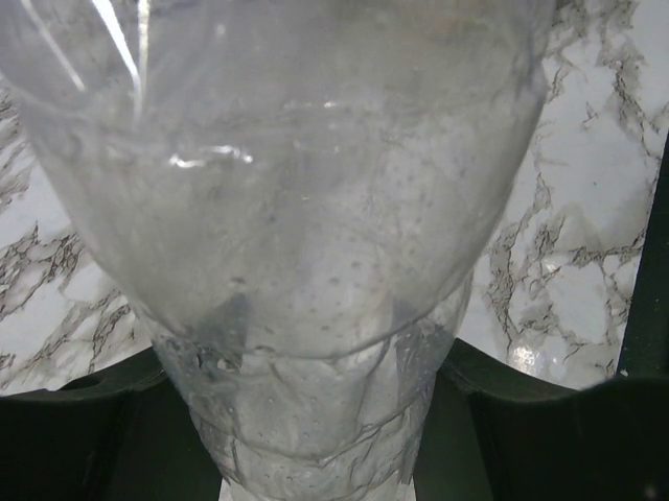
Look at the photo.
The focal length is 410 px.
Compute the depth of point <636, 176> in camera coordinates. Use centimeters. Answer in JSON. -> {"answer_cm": 31.5}
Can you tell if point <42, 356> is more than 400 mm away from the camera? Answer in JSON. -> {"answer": false}
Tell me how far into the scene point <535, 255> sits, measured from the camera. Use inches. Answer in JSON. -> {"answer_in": 11.3}
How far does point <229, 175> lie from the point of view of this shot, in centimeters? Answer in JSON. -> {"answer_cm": 32.2}
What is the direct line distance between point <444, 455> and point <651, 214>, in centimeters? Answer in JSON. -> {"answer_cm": 31.3}
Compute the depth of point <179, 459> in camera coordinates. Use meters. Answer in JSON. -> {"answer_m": 0.089}
